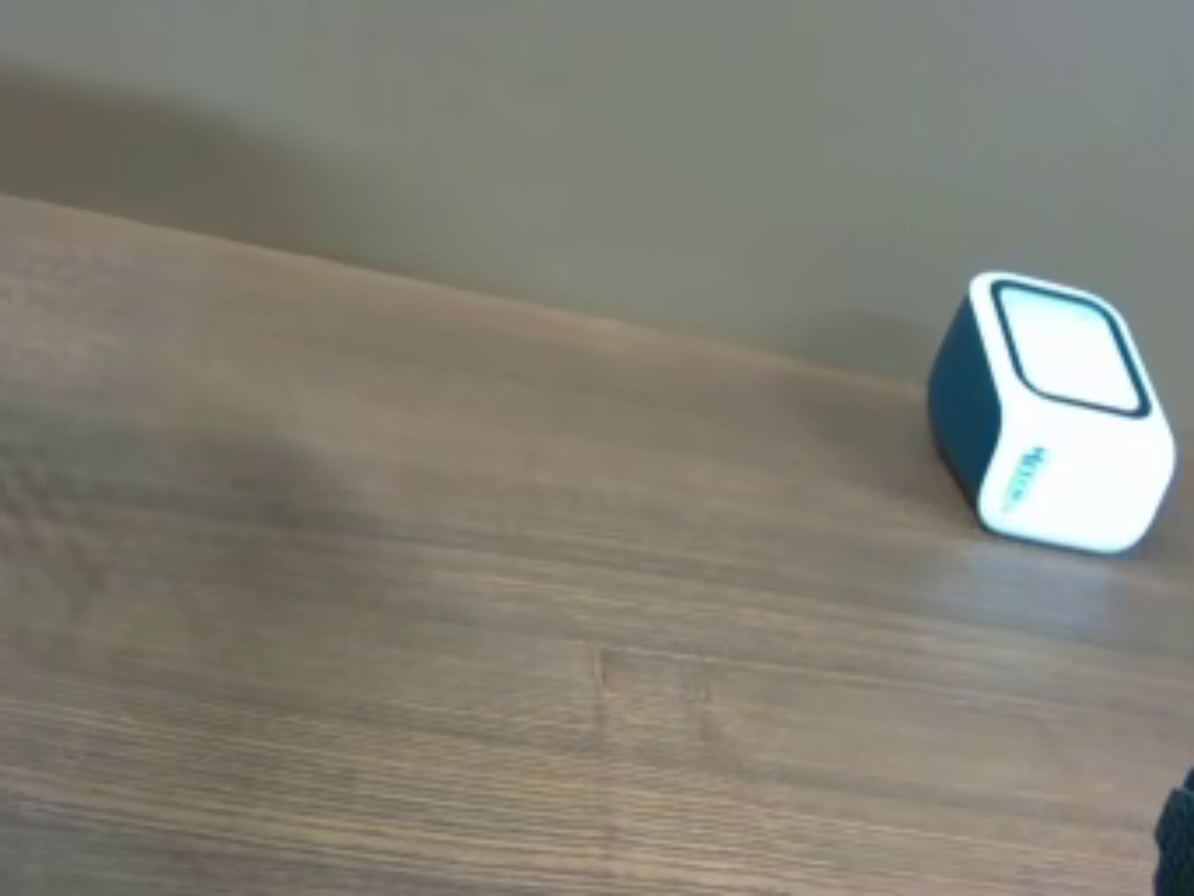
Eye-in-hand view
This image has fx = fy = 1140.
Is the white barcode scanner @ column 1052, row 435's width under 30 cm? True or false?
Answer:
true
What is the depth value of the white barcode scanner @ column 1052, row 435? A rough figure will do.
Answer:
approximately 0.51 m
